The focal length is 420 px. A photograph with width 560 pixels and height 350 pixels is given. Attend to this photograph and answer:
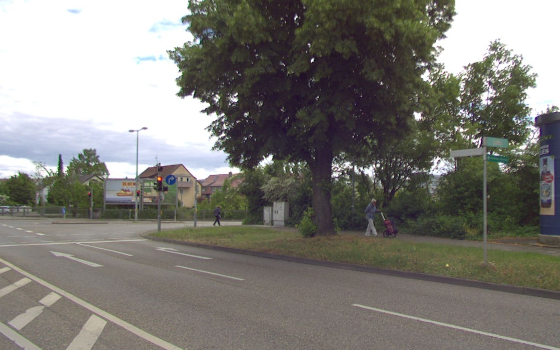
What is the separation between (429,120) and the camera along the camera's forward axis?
20.3 metres

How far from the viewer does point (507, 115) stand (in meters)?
19.7

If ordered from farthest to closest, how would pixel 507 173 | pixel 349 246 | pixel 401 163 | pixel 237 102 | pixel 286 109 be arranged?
pixel 401 163 → pixel 507 173 → pixel 237 102 → pixel 286 109 → pixel 349 246

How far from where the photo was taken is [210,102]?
18096mm

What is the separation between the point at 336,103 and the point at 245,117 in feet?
20.2

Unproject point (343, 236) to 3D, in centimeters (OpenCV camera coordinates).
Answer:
(208, 196, 1369)

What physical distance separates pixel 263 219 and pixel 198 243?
1050 cm

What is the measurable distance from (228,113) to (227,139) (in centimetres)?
107

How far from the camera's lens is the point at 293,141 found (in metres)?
15.0

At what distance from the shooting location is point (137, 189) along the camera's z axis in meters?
39.1

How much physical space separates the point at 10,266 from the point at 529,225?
16.4 meters

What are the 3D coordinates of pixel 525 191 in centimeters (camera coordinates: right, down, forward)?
(994, 65, 1654)

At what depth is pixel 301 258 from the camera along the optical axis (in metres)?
11.9

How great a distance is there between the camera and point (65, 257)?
11114 mm

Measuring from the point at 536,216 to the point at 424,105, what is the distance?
7715 millimetres

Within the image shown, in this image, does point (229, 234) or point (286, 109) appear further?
point (229, 234)

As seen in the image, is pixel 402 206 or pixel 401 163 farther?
pixel 401 163

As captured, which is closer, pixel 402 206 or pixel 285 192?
pixel 402 206

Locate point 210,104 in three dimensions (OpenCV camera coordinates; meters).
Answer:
(-2.62, -2.60, 16.54)

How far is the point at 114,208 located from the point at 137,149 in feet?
37.4

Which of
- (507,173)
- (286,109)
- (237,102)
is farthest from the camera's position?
(507,173)

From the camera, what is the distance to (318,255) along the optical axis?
11.7 metres

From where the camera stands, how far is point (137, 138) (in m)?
39.7
